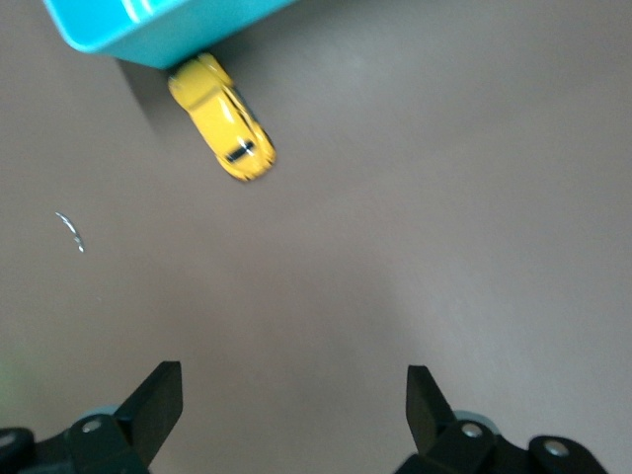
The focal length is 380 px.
(1) State the gripper-frame displacement from the fingertips to the yellow beetle car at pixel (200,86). No need to be exact. Don't use digits.
Solution: left nine centimetres, up seventeen centimetres, forward sixteen centimetres
